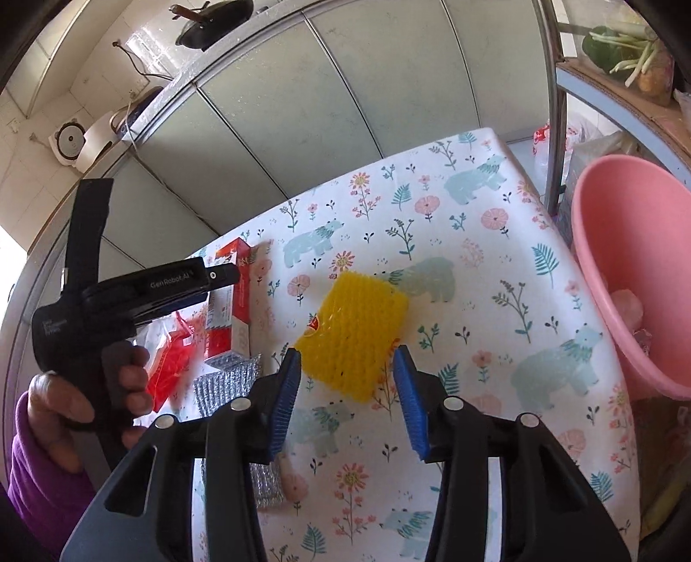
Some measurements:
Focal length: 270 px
Along the camera's viewing axis, the spot at 360,419 is 15.5 centimetres out.
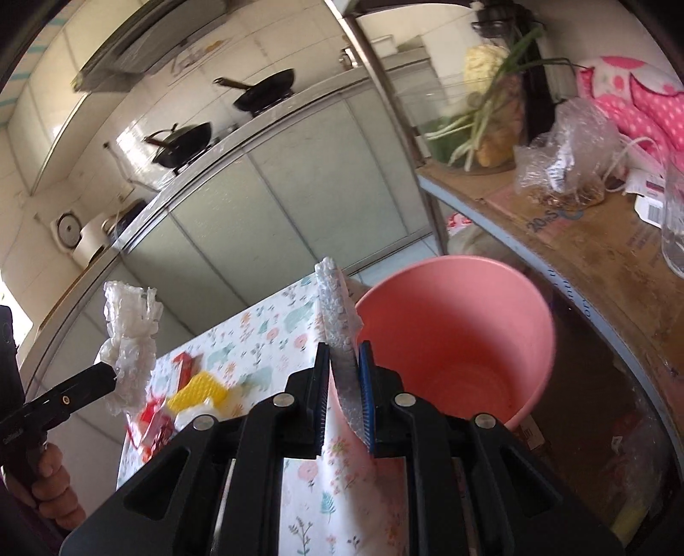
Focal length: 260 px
Along the camera's viewing axis, the spot at 157,416 is 26.3 centimetres out.
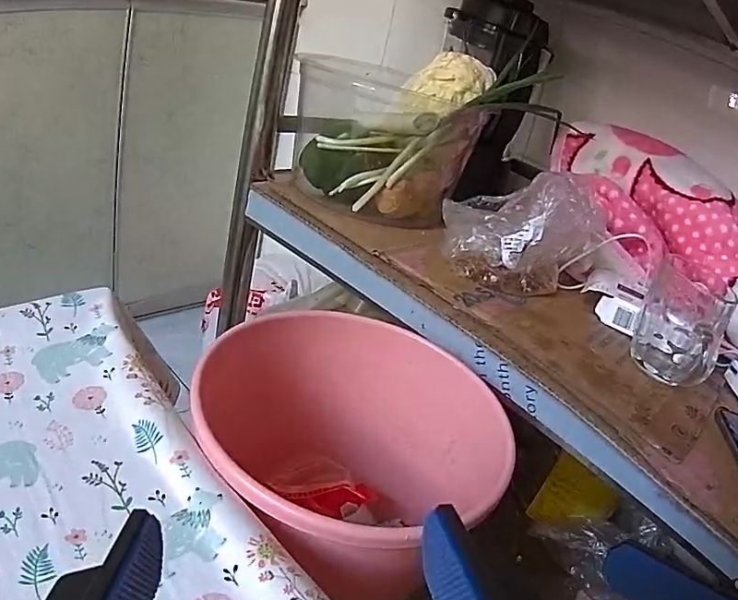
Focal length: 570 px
Along the camera's viewing axis, the spot at 195,66 is 100.9 centimetres out.
